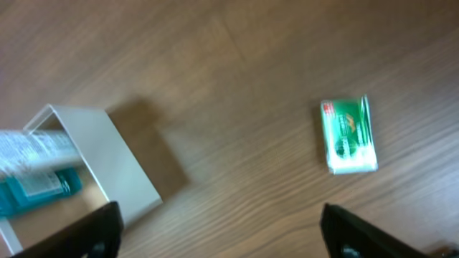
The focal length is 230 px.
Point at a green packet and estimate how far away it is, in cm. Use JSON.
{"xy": [348, 136], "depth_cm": 29.8}
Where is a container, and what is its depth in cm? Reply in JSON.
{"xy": [115, 161], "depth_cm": 34.7}
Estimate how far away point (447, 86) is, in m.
0.303
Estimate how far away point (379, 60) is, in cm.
32.1
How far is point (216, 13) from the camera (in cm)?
37.3
